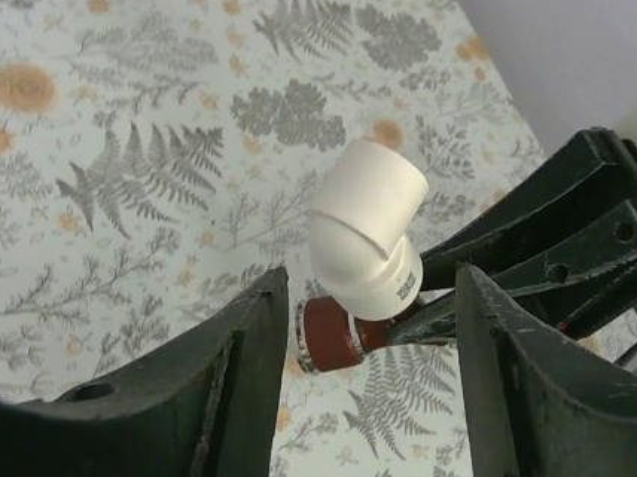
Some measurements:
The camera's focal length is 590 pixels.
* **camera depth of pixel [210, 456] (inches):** 3.2
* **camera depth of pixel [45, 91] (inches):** 19.5
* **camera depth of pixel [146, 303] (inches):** 18.4
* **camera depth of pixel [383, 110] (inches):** 26.8
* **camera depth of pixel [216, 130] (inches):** 22.0
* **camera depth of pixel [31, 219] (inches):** 17.8
